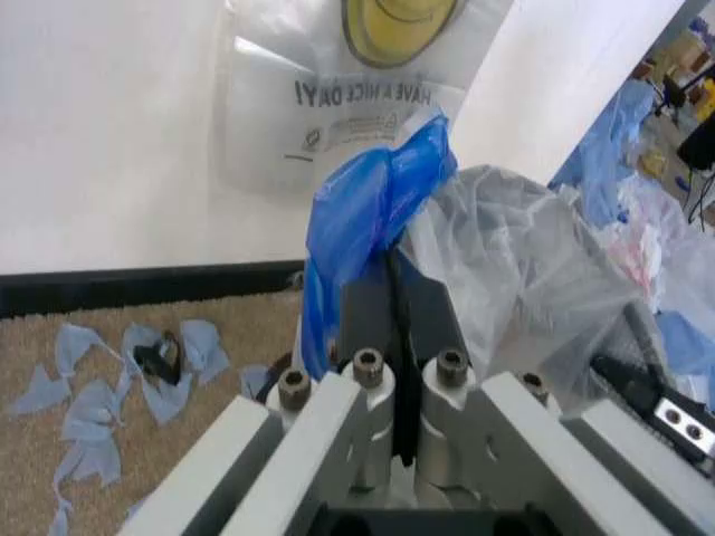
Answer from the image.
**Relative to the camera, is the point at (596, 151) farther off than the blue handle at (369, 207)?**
Yep

